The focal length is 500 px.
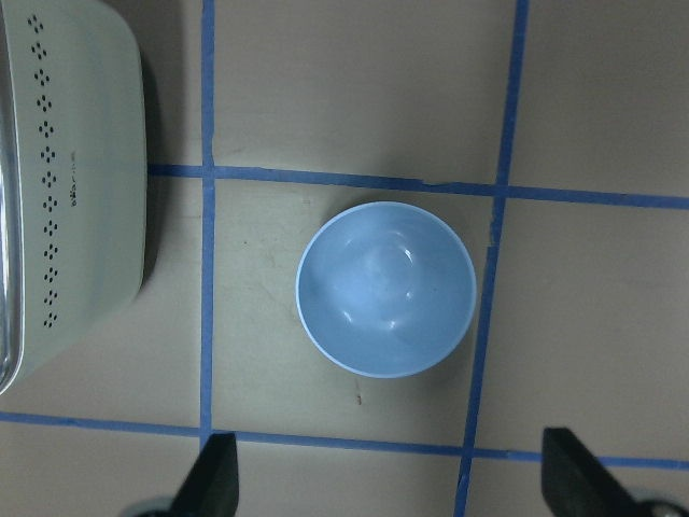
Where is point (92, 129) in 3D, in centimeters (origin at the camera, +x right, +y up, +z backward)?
(-16.0, 8.2, -31.2)

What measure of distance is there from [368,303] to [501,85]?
0.674 ft

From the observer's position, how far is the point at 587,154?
403mm

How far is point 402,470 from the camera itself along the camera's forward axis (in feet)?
1.53

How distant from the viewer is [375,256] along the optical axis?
0.42m

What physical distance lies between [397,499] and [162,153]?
37.8 cm

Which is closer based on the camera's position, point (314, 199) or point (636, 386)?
point (314, 199)

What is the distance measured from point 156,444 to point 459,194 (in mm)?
356

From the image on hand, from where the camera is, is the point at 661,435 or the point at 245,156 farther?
the point at 661,435

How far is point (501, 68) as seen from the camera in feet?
1.28

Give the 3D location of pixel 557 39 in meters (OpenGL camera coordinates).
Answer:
(0.162, 0.171, -0.386)

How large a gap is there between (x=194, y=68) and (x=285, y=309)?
211 mm

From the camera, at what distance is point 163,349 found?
1.461 ft

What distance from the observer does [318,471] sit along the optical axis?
469mm

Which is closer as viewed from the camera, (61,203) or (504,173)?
(61,203)

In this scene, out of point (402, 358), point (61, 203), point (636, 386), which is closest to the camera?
point (61, 203)

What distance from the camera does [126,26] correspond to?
36.9 cm

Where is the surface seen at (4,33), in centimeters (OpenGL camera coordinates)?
(-16.3, 10.8, -23.6)

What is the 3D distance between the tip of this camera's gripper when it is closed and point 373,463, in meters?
0.33

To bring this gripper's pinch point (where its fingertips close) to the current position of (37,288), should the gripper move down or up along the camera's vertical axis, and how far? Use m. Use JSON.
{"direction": "up", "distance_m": 0.043}

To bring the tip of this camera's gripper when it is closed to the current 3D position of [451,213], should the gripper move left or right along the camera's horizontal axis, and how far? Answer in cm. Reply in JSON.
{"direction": "right", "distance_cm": 7.5}

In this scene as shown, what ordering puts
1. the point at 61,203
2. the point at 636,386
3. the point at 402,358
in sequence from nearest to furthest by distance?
the point at 61,203
the point at 402,358
the point at 636,386

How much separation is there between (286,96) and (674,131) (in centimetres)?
31.1

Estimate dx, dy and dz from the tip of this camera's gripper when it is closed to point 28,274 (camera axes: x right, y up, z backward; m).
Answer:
(-0.178, 0.050, -0.099)

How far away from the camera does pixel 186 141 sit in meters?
0.41

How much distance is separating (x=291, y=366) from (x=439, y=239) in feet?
0.58

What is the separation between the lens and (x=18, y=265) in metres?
0.25
